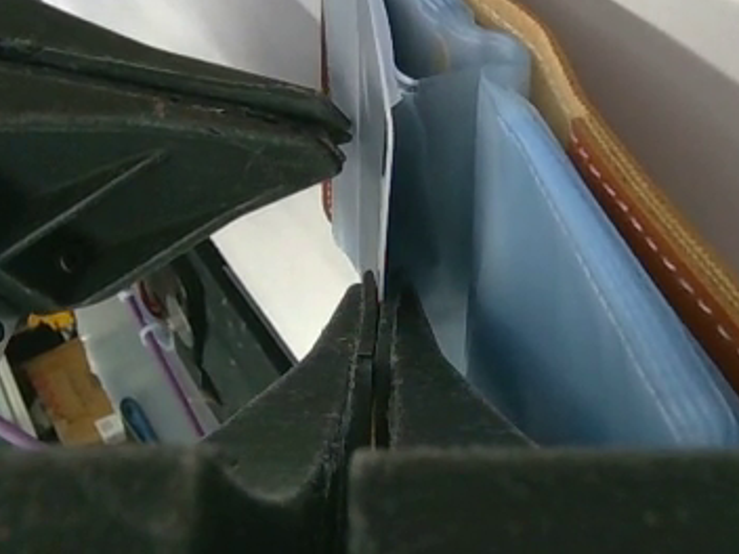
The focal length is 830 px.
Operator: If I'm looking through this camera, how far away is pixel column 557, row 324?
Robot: approx. 10 centimetres
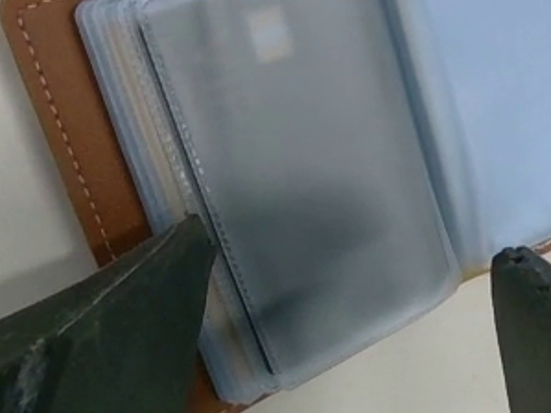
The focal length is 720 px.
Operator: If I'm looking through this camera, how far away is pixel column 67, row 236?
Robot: approx. 16 centimetres
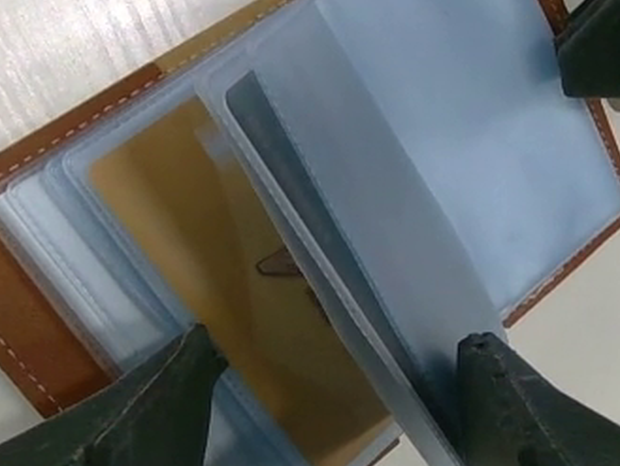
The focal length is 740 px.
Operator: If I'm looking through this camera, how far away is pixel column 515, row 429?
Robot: approx. 9 centimetres
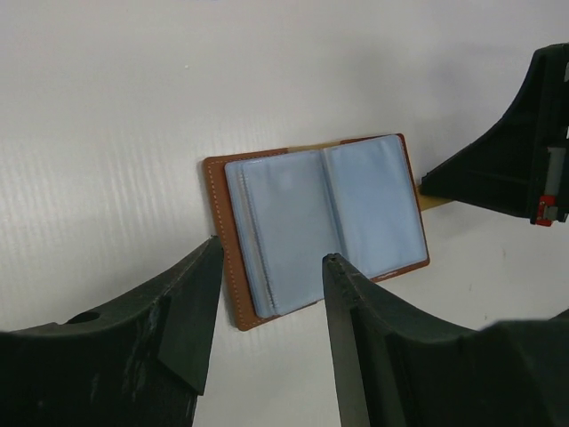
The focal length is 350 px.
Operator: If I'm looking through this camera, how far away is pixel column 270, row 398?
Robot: approx. 21 centimetres
